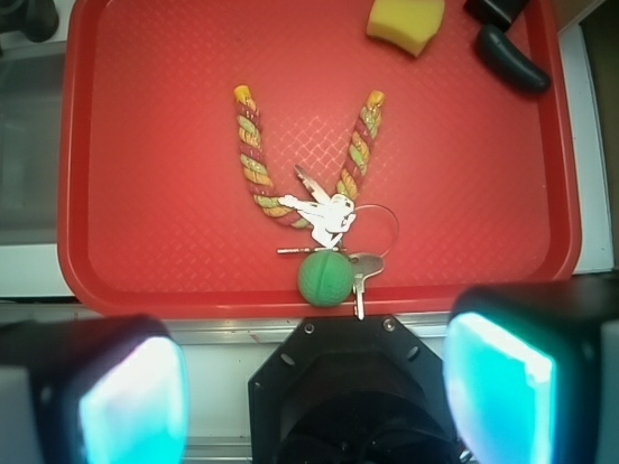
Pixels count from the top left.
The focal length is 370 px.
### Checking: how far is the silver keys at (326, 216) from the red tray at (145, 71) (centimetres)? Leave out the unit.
18.5

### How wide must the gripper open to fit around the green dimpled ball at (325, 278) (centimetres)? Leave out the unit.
3.8

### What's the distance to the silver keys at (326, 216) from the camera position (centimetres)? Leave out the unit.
27.5

